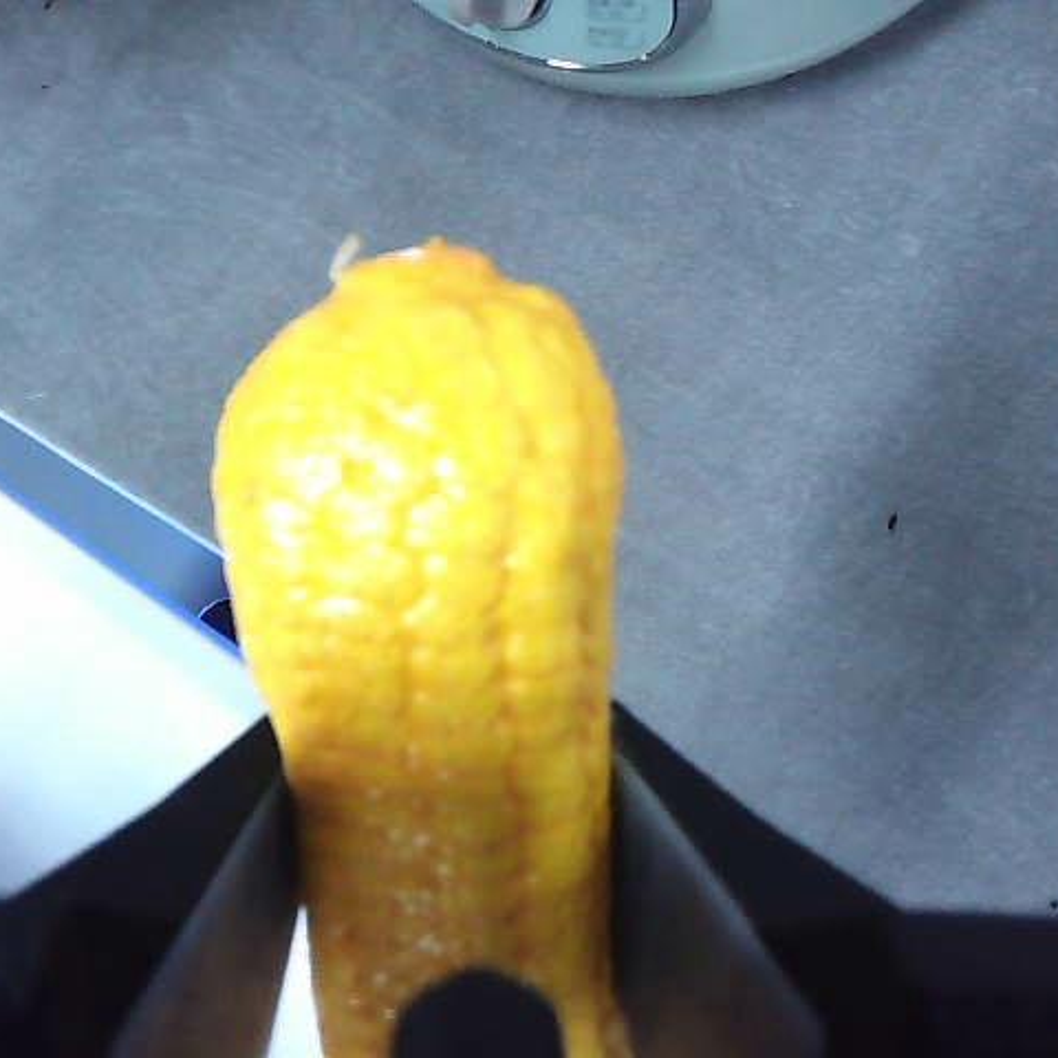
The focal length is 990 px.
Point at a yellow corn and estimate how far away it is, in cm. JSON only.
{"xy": [426, 640], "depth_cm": 9.2}
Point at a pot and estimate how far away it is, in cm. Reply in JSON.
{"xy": [668, 45], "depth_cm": 30.2}
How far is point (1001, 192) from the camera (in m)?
0.34
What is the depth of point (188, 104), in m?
0.40
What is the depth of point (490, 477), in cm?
9.0
